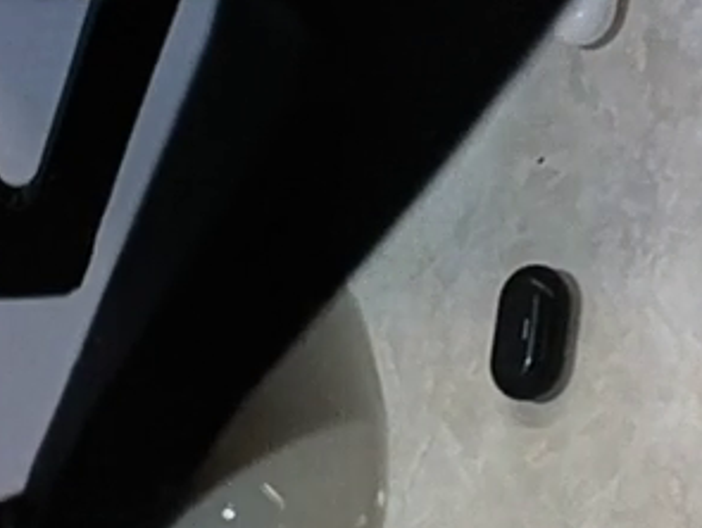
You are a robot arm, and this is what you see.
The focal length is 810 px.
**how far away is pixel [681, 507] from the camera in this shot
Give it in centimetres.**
I'd say 32.3 centimetres.

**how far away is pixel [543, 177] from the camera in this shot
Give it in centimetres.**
I'd say 43.1 centimetres.

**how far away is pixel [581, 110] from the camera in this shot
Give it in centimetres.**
I'd say 41.9 centimetres.

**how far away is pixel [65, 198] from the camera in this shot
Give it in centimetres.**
I'd say 10.5 centimetres.

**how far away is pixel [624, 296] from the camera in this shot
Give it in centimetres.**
I'd say 37.4 centimetres.

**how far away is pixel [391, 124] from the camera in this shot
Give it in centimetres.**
I'd say 3.4 centimetres.

